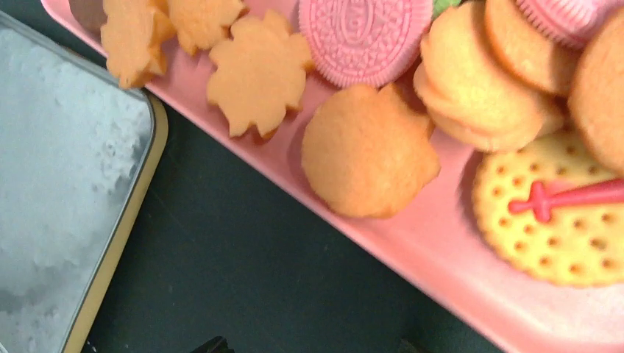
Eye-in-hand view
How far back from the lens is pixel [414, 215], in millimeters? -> roughly 103 mm
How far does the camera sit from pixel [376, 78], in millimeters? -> roughly 98 mm
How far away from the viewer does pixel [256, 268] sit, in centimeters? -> roughly 13.1 cm
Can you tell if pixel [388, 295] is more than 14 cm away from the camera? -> nope
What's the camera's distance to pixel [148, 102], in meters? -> roughly 0.144 m
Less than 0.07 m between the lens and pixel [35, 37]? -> nope
